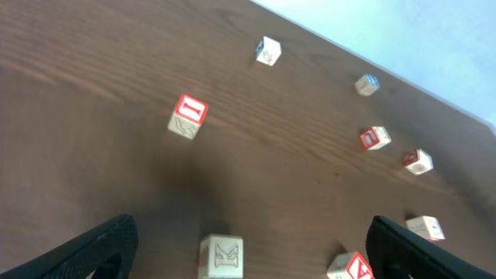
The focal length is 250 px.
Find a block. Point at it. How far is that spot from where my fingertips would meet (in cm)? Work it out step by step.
Where the fingertips would meet: at (247, 228), depth ≈ 9.5 cm
Block: at (191, 108), depth ≈ 26.4 cm
Forward = object depth − fingertip depth = 26.4 − 9.5 = 16.9 cm
Right of the fingertips ≈ -6.0 cm
Down from the fingertips ≈ -6.6 cm
Straight-line distance = √(forward² + right² + down²) = √(16.9² + (-6.0)² + (-6.6)²) = 19.1 cm
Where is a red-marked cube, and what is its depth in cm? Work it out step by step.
Location: (374, 138)
Edge pixels: (362, 145), (386, 131)
Span in the image = √((386 − 362)² + (145 − 131)²) = 28 px
Physical span ≈ 4.6 cm
Distance = focal length × physical span / span in the image = 250 × 4.6 / 28 = 41.1 cm
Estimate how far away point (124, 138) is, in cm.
24.8
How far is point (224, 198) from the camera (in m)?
0.265
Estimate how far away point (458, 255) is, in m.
0.402
